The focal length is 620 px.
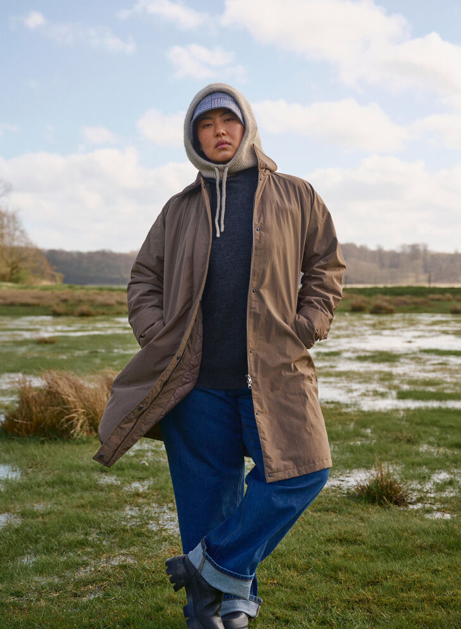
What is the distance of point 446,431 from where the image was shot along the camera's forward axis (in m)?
7.09

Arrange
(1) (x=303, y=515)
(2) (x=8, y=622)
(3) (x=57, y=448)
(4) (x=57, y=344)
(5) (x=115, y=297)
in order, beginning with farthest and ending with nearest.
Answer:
1. (5) (x=115, y=297)
2. (4) (x=57, y=344)
3. (3) (x=57, y=448)
4. (1) (x=303, y=515)
5. (2) (x=8, y=622)

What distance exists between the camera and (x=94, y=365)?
41.0 ft

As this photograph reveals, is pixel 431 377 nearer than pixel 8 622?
No

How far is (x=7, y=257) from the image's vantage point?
166ft

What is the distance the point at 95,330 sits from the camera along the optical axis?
2236 cm

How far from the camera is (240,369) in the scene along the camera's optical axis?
8.44ft

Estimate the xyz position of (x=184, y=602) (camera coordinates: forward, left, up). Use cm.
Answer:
(314, 24, -148)

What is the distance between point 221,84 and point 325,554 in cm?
274

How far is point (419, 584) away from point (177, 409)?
67.2 inches

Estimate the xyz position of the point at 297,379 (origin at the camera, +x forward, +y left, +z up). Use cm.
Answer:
(253, -28, -27)

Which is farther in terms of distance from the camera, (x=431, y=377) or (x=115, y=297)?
(x=115, y=297)

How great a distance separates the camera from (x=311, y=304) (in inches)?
106

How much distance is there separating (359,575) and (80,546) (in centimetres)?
177

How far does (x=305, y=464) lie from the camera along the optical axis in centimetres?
243

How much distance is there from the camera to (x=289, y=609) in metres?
3.02

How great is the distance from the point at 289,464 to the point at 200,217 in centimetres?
112

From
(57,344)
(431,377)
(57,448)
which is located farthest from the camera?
(57,344)

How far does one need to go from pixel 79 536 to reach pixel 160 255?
87.1 inches

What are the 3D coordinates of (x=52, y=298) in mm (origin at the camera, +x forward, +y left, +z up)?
(35687, 10330, 913)

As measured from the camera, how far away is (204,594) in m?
2.55

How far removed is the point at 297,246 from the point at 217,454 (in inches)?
38.5

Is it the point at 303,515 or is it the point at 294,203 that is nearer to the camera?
the point at 294,203
